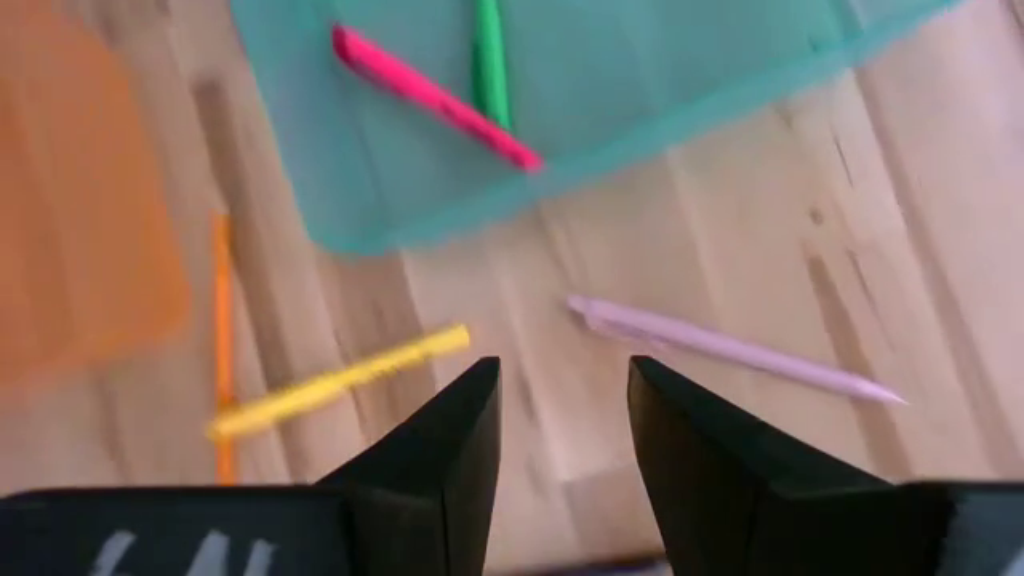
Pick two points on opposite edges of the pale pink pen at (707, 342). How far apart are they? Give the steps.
Physical size ~ 14.6 cm
Edge pixels: (570, 306), (893, 392)
Size in pixels = sqrt((893 - 570)**2 + (392 - 306)**2) = 334 px
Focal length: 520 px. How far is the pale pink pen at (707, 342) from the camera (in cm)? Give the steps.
Distance = focal length * physical size / size in pixels = 520 * 14.6 / 334 = 22.7 cm
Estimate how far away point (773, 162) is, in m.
0.23
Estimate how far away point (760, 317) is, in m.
0.23
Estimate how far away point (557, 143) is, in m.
0.25
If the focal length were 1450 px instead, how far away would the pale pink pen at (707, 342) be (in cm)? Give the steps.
Distance = focal length * physical size / size in pixels = 1450 * 14.6 / 334 = 63.4 cm
